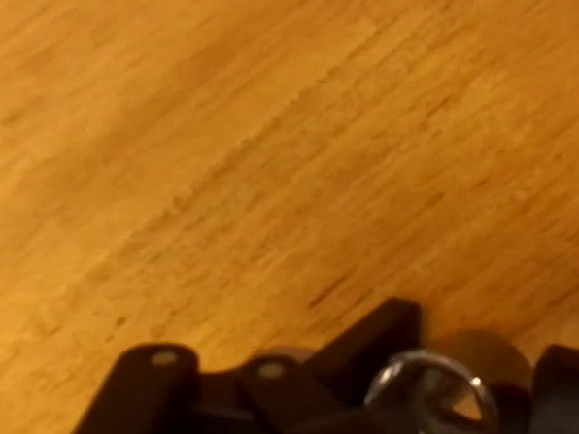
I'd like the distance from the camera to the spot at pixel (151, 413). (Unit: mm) It's roughly 104 millimeters from the lens.
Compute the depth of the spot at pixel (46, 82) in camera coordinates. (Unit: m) I'd say 0.164 meters.
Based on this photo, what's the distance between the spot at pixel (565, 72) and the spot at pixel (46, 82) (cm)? My estimate is 11.4 centimeters.
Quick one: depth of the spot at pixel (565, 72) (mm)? Looks like 152 millimeters.
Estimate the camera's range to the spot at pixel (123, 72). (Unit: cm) Maybe 16.2 centimeters.
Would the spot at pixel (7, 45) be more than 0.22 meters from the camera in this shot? Nope.
